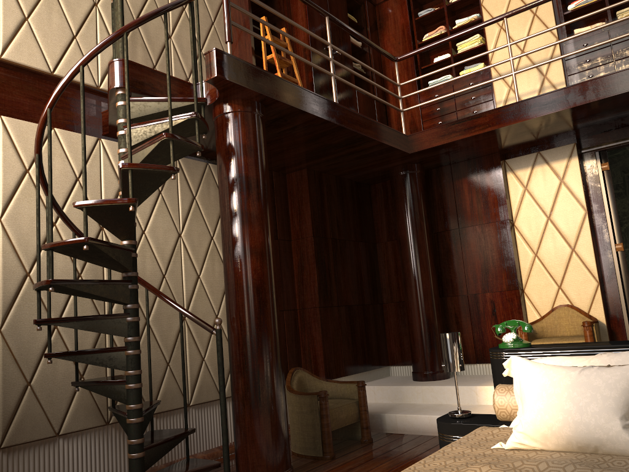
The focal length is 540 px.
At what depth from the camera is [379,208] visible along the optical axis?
5.54 metres

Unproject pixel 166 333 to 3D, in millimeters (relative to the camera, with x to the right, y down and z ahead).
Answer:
(-989, 649, 3632)

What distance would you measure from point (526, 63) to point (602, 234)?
64.1 inches

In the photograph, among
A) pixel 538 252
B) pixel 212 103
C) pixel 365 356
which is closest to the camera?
pixel 212 103

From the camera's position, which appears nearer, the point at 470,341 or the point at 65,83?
the point at 65,83

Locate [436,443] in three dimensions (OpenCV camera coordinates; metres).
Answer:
(0.81, 1.38, 3.63)

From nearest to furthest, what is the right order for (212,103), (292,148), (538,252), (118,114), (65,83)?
(65,83) < (118,114) < (212,103) < (292,148) < (538,252)

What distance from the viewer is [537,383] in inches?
72.5

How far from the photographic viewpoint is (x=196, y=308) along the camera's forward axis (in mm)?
3874

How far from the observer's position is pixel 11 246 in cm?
294

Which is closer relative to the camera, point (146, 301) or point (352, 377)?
point (146, 301)

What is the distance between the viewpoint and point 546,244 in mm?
4615

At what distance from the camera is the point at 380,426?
4.11 m

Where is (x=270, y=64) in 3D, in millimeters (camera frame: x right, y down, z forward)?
(-376, -1472, 4669)

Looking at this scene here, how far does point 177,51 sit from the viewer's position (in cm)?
414

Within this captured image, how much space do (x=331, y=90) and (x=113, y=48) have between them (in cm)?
199

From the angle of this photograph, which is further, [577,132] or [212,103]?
[577,132]

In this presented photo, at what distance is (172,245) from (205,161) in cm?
84

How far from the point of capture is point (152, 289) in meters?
3.25

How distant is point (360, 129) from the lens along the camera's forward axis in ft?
13.2

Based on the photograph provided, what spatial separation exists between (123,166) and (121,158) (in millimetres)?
455

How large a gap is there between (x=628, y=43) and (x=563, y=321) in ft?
7.55

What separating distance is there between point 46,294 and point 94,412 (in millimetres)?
791
